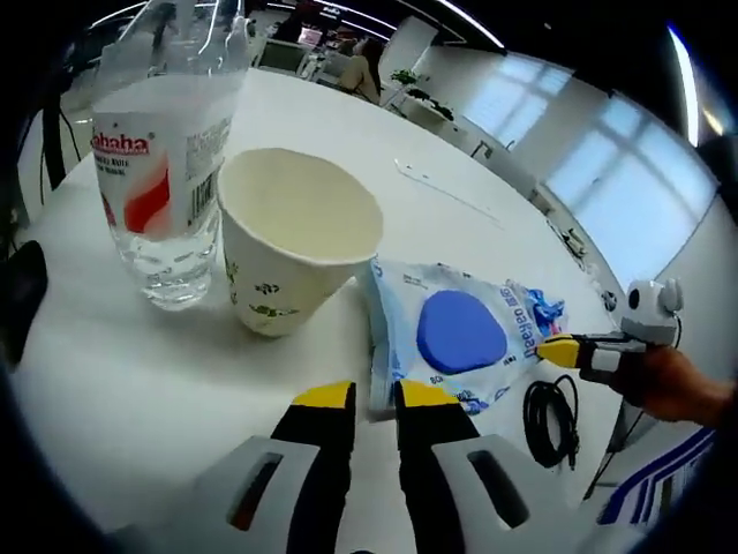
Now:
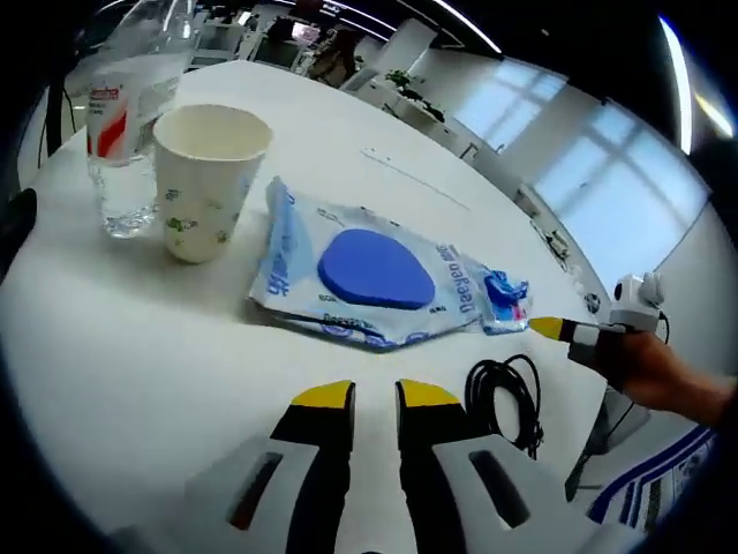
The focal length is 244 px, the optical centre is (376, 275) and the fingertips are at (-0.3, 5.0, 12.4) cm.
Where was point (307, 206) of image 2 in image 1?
[392, 273]
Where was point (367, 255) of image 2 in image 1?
[454, 320]
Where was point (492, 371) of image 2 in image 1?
[541, 389]
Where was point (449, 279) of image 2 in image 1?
[515, 326]
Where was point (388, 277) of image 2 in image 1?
[473, 339]
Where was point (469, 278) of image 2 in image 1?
[529, 320]
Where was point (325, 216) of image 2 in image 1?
[411, 282]
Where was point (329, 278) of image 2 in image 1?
[431, 355]
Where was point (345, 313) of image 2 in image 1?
[451, 388]
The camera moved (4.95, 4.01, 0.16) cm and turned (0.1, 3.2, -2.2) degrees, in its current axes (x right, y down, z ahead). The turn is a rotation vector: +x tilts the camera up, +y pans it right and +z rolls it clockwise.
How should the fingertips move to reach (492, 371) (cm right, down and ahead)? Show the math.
In image 1: (541, 389)
Lens distortion: too large to triangulate
Depth by eye ~ 20.3 cm
Right of the camera ~ 11.2 cm
Down from the camera ~ 9.2 cm
From the fingertips = (right, down, depth) - fingertips = (11.2, 9.2, 20.3) - (-0.3, 5.0, 12.4) = (11.5, 4.2, 7.9) cm
Between the fingers? no
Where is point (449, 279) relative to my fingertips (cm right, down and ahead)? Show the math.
In image 1: (515, 326)
Lens distortion: too large to triangulate
Depth by eye ~ 24.0 cm
Right of the camera = (x - centre x) * depth / focal length = (449 - 376) * 24.0 / 244 = 7.2 cm
Down from the camera = (y - centre y) * depth / focal length = (279 - 275) * 24.0 / 244 = 0.4 cm
From the fingertips = (right, down, depth) - fingertips = (7.2, 0.4, 24.0) - (-0.3, 5.0, 12.4) = (7.5, -4.6, 11.6) cm
Between the fingers? no
